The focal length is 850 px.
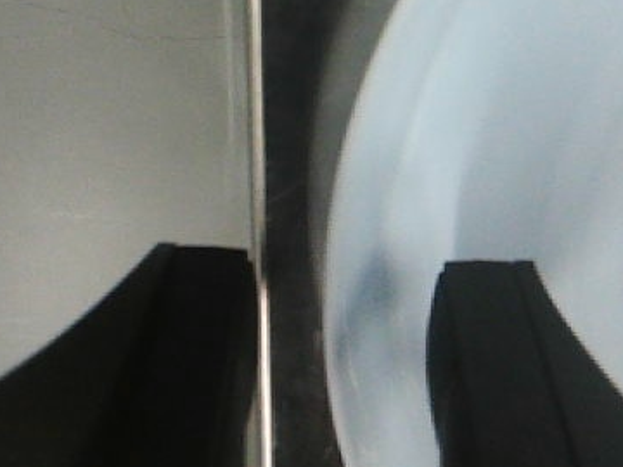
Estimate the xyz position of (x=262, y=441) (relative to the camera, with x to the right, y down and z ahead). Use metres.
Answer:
(-0.008, 0.033, 0.141)

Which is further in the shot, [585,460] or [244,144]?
[244,144]

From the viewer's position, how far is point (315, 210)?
4.99 inches

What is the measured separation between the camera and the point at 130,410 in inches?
3.31

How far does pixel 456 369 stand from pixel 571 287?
49mm

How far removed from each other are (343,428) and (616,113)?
61 mm

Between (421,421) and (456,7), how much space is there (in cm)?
6.3

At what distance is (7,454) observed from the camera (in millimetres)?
71

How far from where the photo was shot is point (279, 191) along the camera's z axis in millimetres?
125

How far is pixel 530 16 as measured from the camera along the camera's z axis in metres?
0.117

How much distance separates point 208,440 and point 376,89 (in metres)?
0.054

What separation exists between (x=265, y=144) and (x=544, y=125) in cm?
4.1

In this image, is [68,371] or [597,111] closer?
[68,371]

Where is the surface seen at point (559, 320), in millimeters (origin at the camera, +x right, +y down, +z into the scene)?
(28, 10, 100)

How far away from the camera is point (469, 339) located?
0.314ft

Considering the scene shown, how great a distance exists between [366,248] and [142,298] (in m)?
0.037

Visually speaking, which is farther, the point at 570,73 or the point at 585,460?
the point at 570,73

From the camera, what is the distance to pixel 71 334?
3.60 inches

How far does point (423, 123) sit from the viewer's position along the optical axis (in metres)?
0.121

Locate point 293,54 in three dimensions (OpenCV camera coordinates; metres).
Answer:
(-0.003, -0.025, 0.119)

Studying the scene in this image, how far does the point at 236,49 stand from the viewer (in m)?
0.123
